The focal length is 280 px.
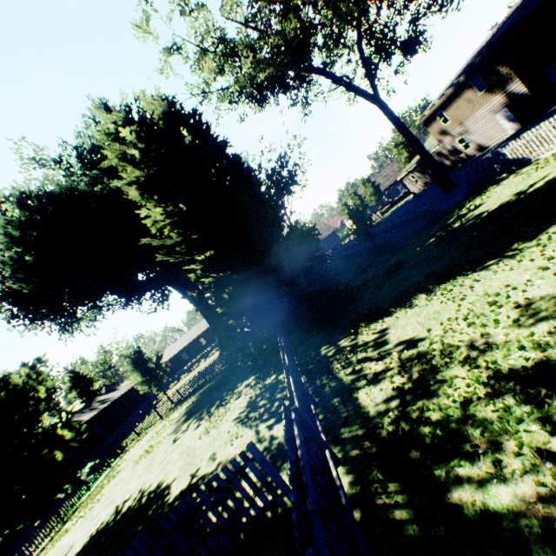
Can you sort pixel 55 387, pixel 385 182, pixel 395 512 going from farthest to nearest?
1. pixel 385 182
2. pixel 55 387
3. pixel 395 512

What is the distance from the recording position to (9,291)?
1188 inches

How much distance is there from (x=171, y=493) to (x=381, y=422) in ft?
26.3

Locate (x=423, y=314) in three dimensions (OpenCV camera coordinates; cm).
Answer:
(396, 98, 757)

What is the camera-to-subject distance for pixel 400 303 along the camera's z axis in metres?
9.30

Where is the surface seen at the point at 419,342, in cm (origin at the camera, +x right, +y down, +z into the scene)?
(331, 152, 652)

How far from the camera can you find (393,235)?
73.9 feet

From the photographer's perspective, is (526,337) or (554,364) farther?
(526,337)

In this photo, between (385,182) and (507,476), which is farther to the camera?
(385,182)

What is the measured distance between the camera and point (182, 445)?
13.0 m

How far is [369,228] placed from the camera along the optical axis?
25859 mm

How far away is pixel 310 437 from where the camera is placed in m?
4.70

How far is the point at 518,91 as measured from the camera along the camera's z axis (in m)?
22.4

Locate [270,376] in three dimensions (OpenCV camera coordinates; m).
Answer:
(-0.34, 4.48, 12.62)

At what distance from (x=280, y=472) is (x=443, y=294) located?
6.13 m

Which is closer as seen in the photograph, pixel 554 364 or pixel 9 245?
pixel 554 364

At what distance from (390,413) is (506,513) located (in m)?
2.33

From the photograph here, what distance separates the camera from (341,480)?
461cm

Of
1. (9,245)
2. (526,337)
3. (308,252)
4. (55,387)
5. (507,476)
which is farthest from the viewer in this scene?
(55,387)

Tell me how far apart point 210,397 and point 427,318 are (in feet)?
49.8

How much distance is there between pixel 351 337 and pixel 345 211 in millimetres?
56359

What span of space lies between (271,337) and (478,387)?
9.66 meters

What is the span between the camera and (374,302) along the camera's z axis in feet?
37.0
